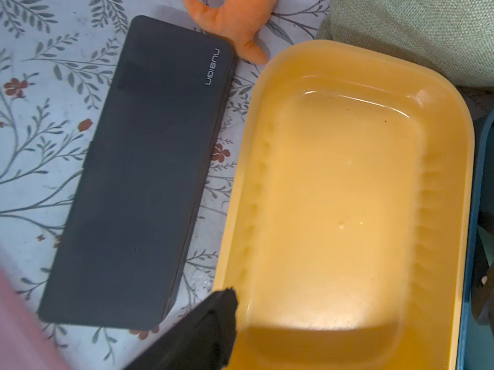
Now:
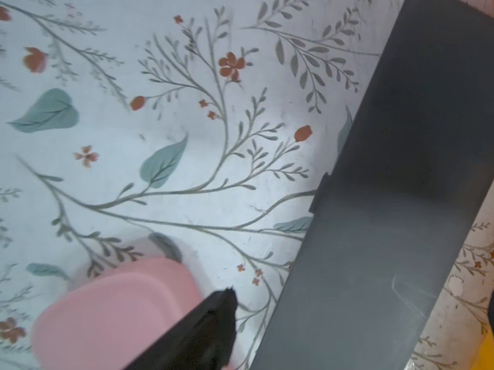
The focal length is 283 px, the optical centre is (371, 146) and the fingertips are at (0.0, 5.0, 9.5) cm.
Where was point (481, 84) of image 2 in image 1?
[190, 66]
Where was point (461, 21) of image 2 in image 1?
[169, 33]
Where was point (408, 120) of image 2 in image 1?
[145, 94]
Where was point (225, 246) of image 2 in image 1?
[23, 223]
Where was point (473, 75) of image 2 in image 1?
[184, 62]
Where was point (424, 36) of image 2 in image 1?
[148, 44]
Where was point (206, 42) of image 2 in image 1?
out of view
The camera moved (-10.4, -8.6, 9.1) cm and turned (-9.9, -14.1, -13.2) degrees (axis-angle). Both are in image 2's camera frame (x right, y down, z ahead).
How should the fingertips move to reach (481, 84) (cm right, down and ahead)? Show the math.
Match in image 1: (190, 66)
Lens distortion: small
Corrected for the turn = (190, 66) rotated by (9.9, 14.1, 13.2) degrees = (293, -9)
Disparity in x = 293 - 481 = -188 px
Pixels from centre = 293 - 371 = -78 px
Depth = (focal length · move right - pixels from centre · move ahead) / disparity = (283 · (-10.4) - (-78) · 9.1) / (-188) = (-2943.2 - (-709.8)) / (-188) = -2233.4 / (-188) = 11.9 cm
Right of the camera = (x - centre x) · depth / focal length = (481 - 371) · 11.9 / 283 = 4.6 cm
Down from the camera = (y - centre y) · depth / focal length = (84 - 146) · 11.9 / 283 = -2.6 cm
Offset = (right, down, depth) - fingertips = (4.6, -2.6, 11.9) - (0.0, 5.0, 9.5) = (4.6, -7.6, 2.4) cm
Between the fingers? no
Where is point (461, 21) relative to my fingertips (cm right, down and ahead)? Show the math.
Match in image 1: (169, 33)
Lens distortion: small
Corrected for the turn = (169, 33) rotated by (9.9, 14.1, 13.2) degrees = (280, -45)
Disparity in x = 280 - 461 = -181 px
Pixels from centre = 280 - 371 = -91 px
Depth = (focal length · move right - pixels from centre · move ahead) / disparity = (283 · (-10.4) - (-91) · 9.1) / (-181) = (-2943.2 - (-828.1)) / (-181) = -2115.1 / (-181) = 11.7 cm
Right of the camera ≈ 3.7 cm
Down from the camera ≈ -4.9 cm
Offset = (right, down, depth) - fingertips = (3.7, -4.9, 11.7) - (0.0, 5.0, 9.5) = (3.7, -9.9, 2.2) cm
Between the fingers? no
